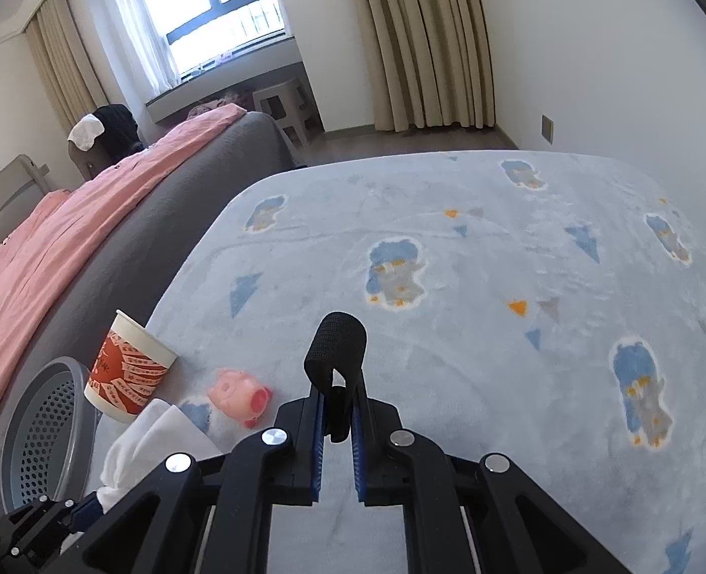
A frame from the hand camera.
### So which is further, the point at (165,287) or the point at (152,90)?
The point at (152,90).

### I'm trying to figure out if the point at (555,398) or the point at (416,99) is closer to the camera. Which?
The point at (555,398).

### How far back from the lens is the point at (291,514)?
0.14 metres.

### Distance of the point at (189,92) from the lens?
1.79 metres.

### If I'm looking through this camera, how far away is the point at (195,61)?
1.98 metres.

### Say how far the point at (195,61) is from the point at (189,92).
0.61 metres.

